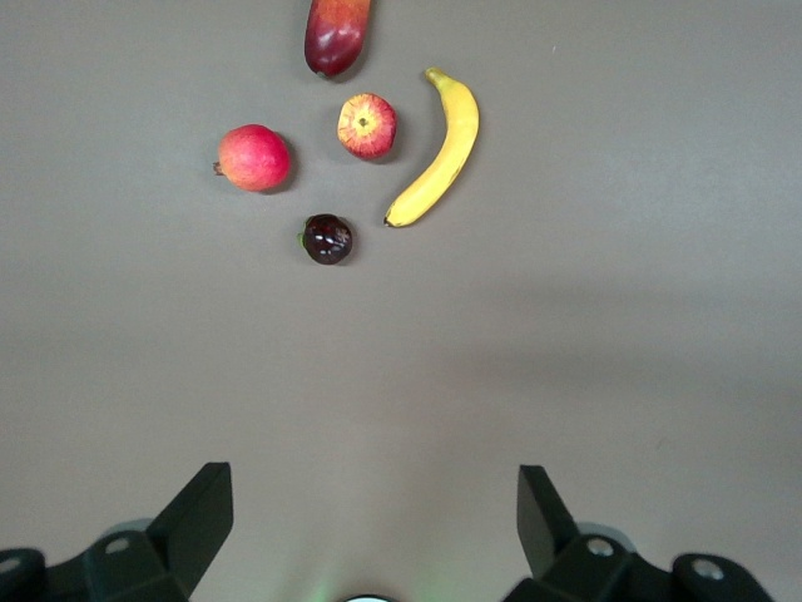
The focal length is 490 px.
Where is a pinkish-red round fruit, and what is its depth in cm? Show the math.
Pixel: (252, 153)
Opposite edges: (236, 184), (272, 130)
Apparent size = √((272 − 236)² + (184 − 130)²) = 65 px
Physical size ≈ 7.5 cm
Distance = focal length × physical size ÷ apparent size = 490 × 7.5 ÷ 65 = 56.5 cm
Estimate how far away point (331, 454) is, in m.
0.67
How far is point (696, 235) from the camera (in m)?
0.61
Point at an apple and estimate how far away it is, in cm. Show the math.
Pixel: (366, 128)
Opposite edges: (361, 157), (373, 94)
Apparent size = √((373 − 361)² + (157 − 94)²) = 64 px
Physical size ≈ 6.8 cm
Distance = focal length × physical size ÷ apparent size = 490 × 6.8 ÷ 64 = 52.1 cm
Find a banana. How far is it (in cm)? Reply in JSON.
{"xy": [460, 109], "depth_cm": 55.3}
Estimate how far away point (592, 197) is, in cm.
60.3
